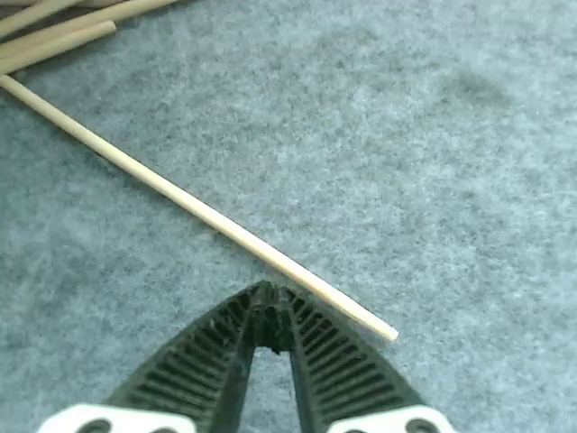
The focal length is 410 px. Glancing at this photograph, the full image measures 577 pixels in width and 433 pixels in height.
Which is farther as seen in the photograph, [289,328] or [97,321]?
[97,321]

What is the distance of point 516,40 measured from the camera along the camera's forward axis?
17.2 cm

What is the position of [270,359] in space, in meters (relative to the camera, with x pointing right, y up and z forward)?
(-0.010, -0.050, 0.143)

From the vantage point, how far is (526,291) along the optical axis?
0.145m

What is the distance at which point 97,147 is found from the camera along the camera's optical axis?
0.163 m

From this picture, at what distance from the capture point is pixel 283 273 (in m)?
0.151

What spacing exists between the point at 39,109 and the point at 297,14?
11.7 centimetres

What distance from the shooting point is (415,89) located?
6.61 inches

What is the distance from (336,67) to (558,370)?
5.51 inches

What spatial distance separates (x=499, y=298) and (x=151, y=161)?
5.58 inches

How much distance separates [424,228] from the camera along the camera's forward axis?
0.153 meters

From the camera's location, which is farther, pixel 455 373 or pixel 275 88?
pixel 275 88

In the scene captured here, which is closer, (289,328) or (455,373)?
(289,328)

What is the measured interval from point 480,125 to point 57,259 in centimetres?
17.2

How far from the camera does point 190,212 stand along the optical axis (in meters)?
0.157

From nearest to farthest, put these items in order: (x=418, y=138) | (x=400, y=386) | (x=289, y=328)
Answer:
(x=400, y=386)
(x=289, y=328)
(x=418, y=138)

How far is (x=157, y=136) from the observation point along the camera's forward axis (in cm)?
16.7

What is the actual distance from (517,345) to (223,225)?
112 millimetres

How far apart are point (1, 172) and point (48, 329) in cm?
6.9

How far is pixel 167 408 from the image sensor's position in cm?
7.7

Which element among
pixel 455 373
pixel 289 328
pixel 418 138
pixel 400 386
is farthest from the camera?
pixel 418 138

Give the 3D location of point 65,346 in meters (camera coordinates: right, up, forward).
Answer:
(-0.084, -0.047, 0.147)

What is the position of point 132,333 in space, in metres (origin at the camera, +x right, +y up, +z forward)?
(-0.060, -0.042, 0.147)
